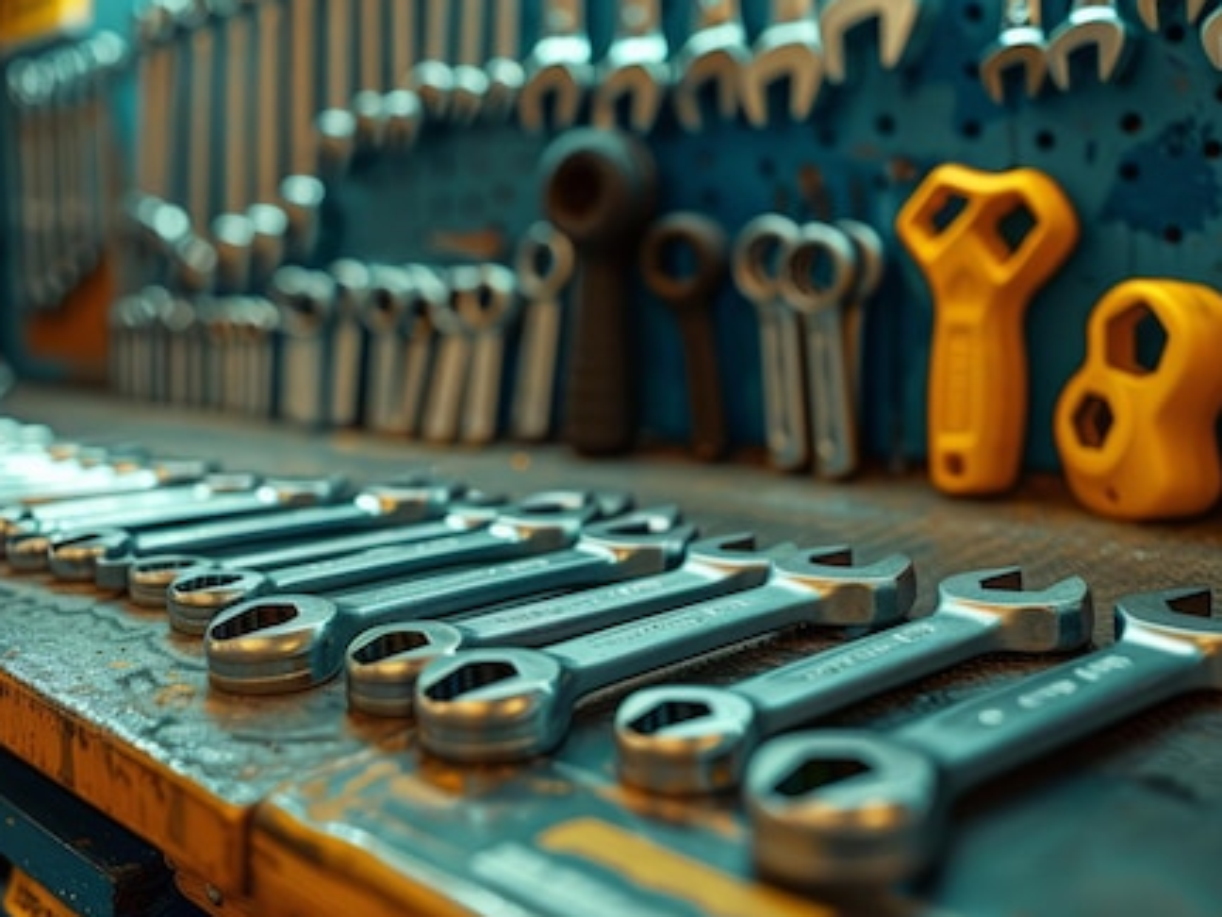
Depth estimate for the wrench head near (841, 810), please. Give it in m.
0.427 m
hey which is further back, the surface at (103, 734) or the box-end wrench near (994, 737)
The surface at (103, 734)
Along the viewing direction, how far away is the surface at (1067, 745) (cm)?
51.4 cm
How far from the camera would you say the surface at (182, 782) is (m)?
0.514 m
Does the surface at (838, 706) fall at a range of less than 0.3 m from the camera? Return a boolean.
False
